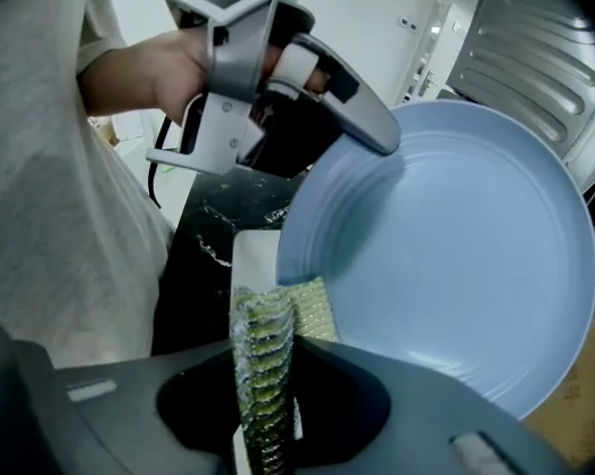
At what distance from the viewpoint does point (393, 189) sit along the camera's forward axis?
0.453ft

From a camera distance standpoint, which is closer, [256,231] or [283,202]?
[256,231]

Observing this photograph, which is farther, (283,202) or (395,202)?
(283,202)

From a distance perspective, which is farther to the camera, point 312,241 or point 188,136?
point 312,241

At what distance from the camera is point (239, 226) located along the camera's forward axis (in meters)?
0.25

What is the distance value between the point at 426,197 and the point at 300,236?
11.3 centimetres

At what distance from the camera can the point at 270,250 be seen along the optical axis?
0.24 meters

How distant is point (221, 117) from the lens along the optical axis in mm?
83

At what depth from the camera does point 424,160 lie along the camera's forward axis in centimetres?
12.4

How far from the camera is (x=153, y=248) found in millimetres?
164

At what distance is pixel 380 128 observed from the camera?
106mm

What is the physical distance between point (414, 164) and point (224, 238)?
0.779ft

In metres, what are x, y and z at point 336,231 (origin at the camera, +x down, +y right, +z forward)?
(-0.006, 0.034, 0.149)

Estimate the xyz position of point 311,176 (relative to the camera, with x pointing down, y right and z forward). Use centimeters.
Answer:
(-4.6, 1.1, 12.7)

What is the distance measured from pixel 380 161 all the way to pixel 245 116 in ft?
0.36

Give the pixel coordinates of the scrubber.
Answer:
(258, 384)

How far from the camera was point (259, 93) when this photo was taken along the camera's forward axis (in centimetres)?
9.0

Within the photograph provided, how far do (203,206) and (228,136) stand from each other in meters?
0.20
